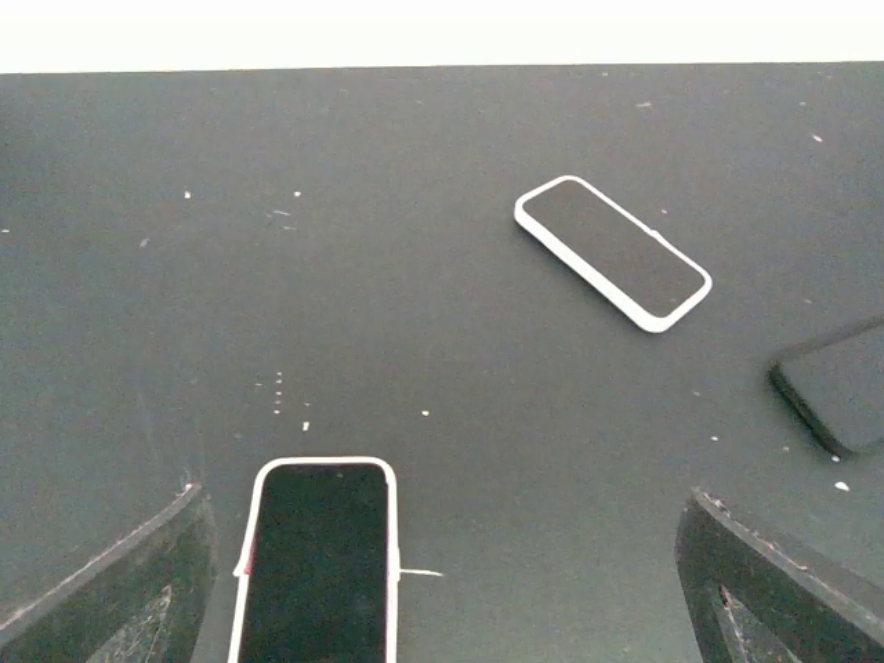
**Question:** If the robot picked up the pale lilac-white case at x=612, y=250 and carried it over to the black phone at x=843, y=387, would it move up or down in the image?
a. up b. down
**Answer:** b

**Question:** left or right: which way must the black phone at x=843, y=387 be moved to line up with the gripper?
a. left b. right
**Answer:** a

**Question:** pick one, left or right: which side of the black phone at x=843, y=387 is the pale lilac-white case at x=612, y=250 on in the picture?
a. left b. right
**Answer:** a

